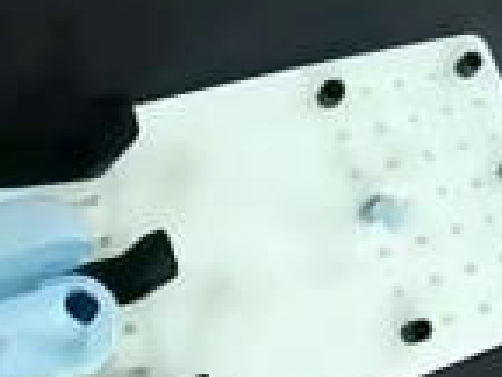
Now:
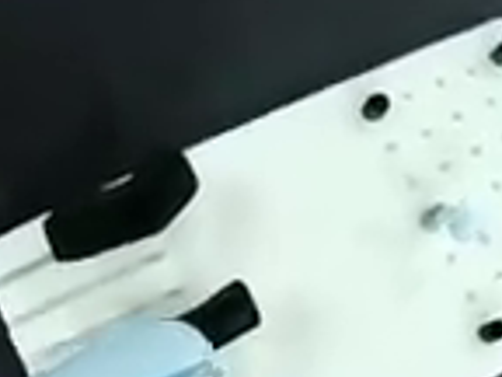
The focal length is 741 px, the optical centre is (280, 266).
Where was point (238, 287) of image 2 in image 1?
[160, 237]
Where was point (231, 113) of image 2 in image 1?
[189, 78]
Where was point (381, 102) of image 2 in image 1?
[337, 91]
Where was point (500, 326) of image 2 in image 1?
[424, 327]
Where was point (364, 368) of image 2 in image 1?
[277, 343]
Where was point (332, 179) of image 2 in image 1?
[277, 156]
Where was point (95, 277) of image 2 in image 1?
[25, 211]
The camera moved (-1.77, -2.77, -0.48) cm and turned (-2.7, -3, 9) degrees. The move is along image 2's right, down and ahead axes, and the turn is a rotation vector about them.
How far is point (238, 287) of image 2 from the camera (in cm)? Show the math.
Same point in image 1: (160, 237)
Lens distortion: small
Corrected for the turn = (160, 237) rotated by (2.7, 3, -9) degrees = (193, 218)
Parallax in y = 218 - 287 = -69 px
Pixels from centre = 218 - 266 = -48 px
Depth = (focal length * move down - pixels from centre * move ahead) / parallax = (741 * (-2.77) - (-48) * (-0.48)) / (-69) = (-2052.57 - 23.04) / (-69) = -2075.61 / (-69) = 30.1 cm
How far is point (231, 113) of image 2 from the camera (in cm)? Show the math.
Same point in image 1: (189, 78)
Lens distortion: too large to triangulate
Estimated depth ~ 35.2 cm
